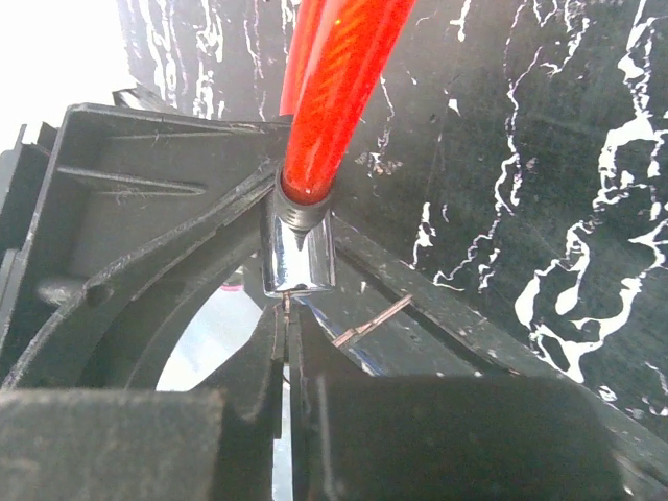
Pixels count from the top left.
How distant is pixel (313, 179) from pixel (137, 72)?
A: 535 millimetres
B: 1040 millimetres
A
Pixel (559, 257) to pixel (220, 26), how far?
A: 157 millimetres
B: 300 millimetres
B
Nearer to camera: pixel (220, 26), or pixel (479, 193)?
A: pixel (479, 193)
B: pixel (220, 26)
A
